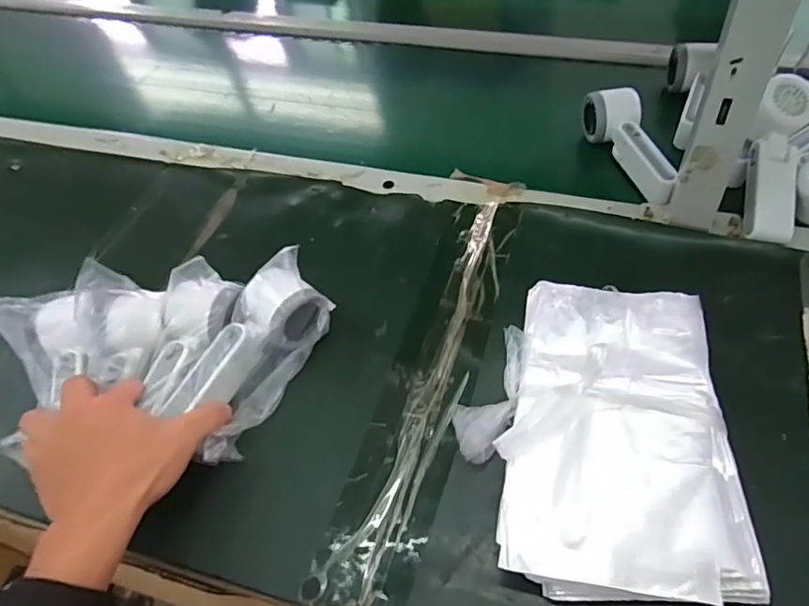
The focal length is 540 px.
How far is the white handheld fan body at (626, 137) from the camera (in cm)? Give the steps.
Opposite edges: (598, 90), (657, 205)
Physical size across the view: about 14.3 cm
Size in pixels = sqrt((657 - 598)^2 + (205 - 90)^2) = 129 px
Distance = focal length * physical size / size in pixels = 540 * 14.3 / 129 = 59.9 cm
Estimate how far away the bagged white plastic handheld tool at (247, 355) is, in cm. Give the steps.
Opposite edges: (316, 289), (200, 461)
Physical size across the view: about 17.6 cm
Size in pixels = sqrt((316 - 200)^2 + (461 - 289)^2) = 207 px
Distance = focal length * physical size / size in pixels = 540 * 17.6 / 207 = 45.9 cm
